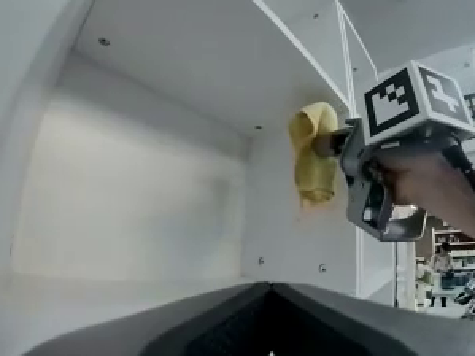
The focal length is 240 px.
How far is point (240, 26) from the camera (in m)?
0.248
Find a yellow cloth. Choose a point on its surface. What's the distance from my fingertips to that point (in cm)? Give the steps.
Where the fingertips would meet: pixel (282, 275), depth ≈ 11.0 cm
Yellow cloth: pixel (315, 172), depth ≈ 34.0 cm
Forward = object depth − fingertip depth = 34.0 − 11.0 = 23.0 cm
Right of the fingertips ≈ 6.3 cm
Down from the fingertips ≈ -4.2 cm
Straight-line distance = √(forward² + right² + down²) = √(23.0² + 6.3² + (-4.2)²) = 24.2 cm
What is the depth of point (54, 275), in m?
0.223
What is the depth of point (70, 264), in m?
0.243
